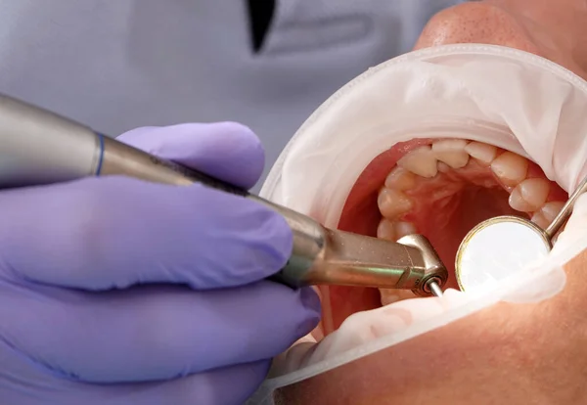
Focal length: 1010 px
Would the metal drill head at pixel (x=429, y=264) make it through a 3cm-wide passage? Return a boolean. true
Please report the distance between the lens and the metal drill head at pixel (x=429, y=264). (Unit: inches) 10.9
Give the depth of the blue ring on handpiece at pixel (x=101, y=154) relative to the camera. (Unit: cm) 23.1
